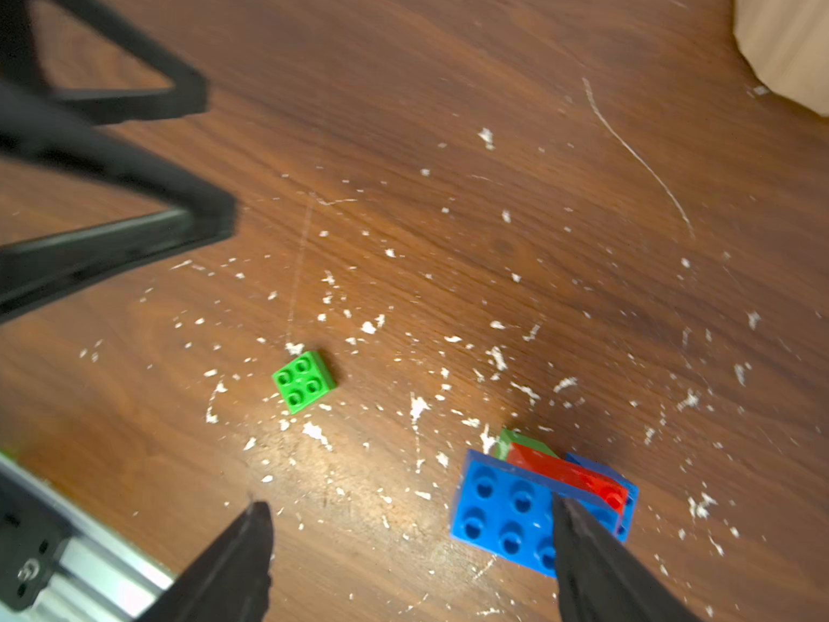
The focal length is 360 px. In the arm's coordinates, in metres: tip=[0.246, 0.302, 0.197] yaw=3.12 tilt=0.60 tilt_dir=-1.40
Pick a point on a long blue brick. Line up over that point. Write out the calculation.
Long blue brick: at (503, 515)
Spot straight below the gripper: (432, 424)
Error right in the image ~ 0.034 m
Error up in the image ~ -0.017 m
Image right, in the arm's axes = (cos(yaw), sin(yaw)) = (cos(3.12), sin(3.12)) = (-1.000, 0.022)
Image up, in the arm's axes = (-sin(yaw), cos(yaw)) = (-0.022, -1.000)
Move = error right * image right + error up * image up = 0.034 * (-1.000, 0.022) + (-0.017) * (-0.022, -1.000) = (-0.034, 0.018) m
Goal = tip + move = (0.246, 0.302) + (-0.034, 0.018) = (0.212, 0.320) m
Length of the move = sqrt((-0.034)**2 + 0.018**2) = 0.038 m
Lined up before the move (within 0.02 m)? 0.038 >= 0.02, so no
